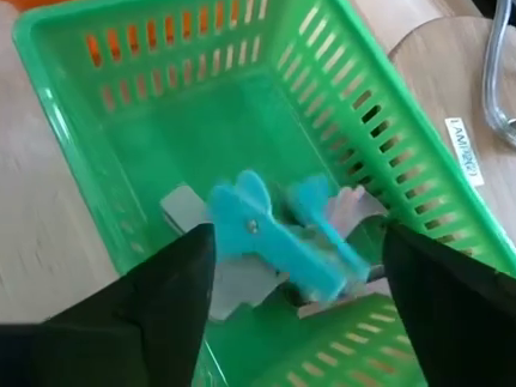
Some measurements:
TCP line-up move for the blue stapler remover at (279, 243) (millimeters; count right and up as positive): [-7, -9]
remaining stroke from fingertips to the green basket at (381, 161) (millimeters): 55
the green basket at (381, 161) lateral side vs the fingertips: right
